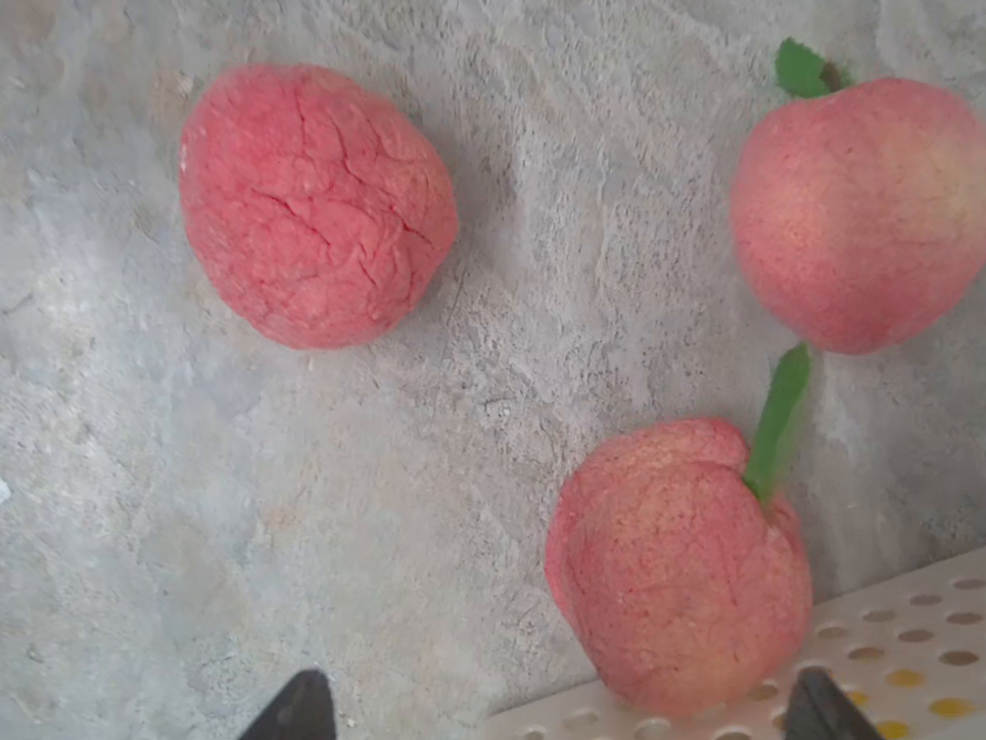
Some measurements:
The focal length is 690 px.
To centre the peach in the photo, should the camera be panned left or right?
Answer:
right
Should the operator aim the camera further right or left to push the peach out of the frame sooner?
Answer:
left
